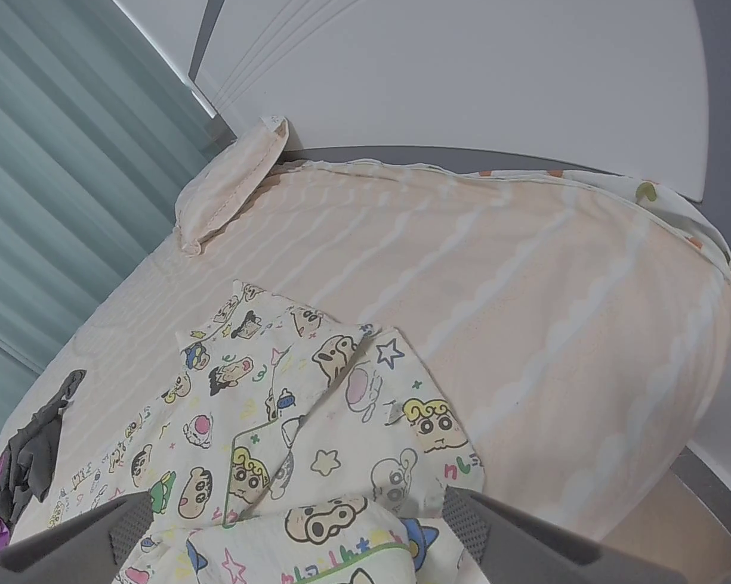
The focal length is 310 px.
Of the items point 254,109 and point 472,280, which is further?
point 254,109

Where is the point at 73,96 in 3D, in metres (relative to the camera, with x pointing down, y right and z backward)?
(-1.008, -1.261, -0.925)

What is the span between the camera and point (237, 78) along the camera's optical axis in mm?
715

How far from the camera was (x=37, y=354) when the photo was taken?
1099mm

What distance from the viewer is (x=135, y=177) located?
1240 millimetres

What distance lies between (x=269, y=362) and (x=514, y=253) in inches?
10.23

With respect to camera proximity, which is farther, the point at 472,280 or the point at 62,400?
the point at 62,400

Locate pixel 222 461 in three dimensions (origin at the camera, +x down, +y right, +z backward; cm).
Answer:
(15.0, -12.3, -22.7)

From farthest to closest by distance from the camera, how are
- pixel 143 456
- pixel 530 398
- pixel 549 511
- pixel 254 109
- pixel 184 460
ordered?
pixel 254 109, pixel 143 456, pixel 184 460, pixel 530 398, pixel 549 511

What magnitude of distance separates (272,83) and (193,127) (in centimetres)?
105.1

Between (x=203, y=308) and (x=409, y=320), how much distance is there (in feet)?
1.203

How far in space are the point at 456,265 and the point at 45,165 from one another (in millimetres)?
1783

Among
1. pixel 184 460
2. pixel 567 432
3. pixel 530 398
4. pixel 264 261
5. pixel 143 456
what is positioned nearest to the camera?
pixel 567 432

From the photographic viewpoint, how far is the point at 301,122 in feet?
2.197

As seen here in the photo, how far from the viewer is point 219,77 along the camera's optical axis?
0.785m

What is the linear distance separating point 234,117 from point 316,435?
3.695ft

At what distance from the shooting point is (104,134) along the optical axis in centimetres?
107.8

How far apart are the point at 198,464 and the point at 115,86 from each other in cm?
173.1

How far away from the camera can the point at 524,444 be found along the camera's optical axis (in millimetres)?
172

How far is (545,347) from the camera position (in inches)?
8.29

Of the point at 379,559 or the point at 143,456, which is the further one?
the point at 143,456

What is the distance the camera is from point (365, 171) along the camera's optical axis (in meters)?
0.524

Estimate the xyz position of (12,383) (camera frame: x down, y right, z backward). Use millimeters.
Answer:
(463, -2073, -1010)
